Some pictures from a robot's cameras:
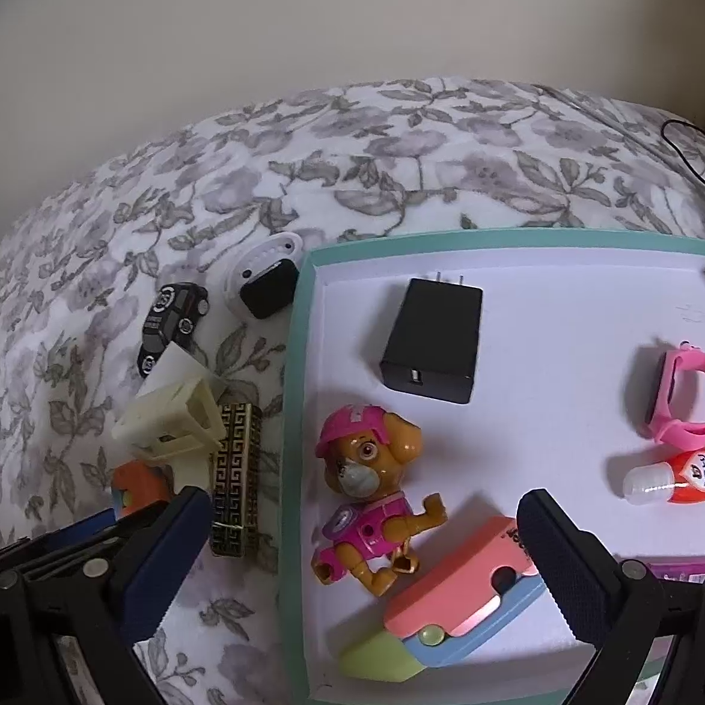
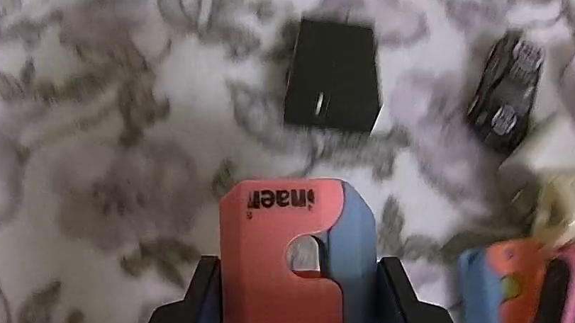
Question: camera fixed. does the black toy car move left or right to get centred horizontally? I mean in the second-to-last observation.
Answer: Right

